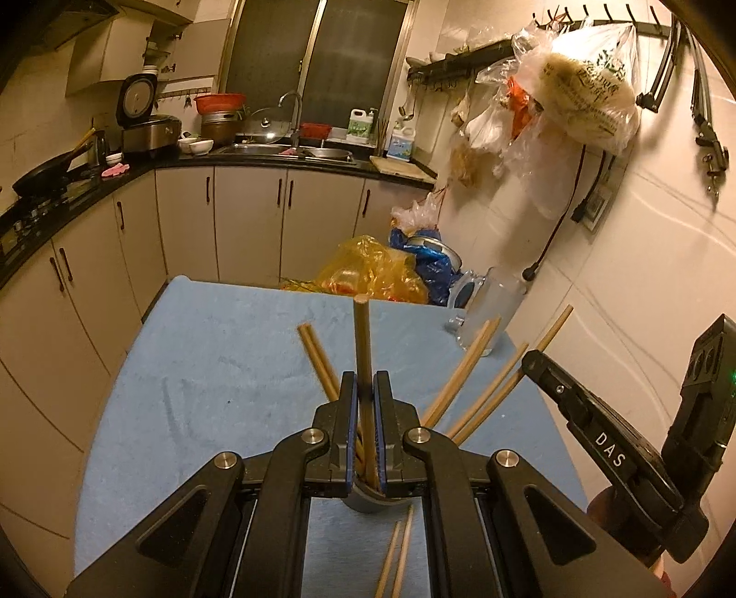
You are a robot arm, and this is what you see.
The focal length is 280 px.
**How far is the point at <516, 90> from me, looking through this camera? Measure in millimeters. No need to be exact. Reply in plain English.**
The camera depth at the point at <516, 90> is 495 mm.

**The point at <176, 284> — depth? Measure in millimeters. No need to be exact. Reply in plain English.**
The point at <176, 284> appears at a camera distance of 454 mm.

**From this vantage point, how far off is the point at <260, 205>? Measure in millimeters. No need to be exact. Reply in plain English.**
The distance between the lens and the point at <260, 205> is 1250 mm.

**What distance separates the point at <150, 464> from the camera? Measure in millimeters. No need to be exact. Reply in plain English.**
The point at <150, 464> lies at roughly 216 mm from the camera.

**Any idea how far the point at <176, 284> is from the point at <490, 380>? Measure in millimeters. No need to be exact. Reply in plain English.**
The estimated distance from the point at <490, 380> to the point at <176, 284> is 604 mm.

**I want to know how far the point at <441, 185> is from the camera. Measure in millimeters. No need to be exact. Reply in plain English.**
The distance between the lens and the point at <441, 185> is 1208 mm.

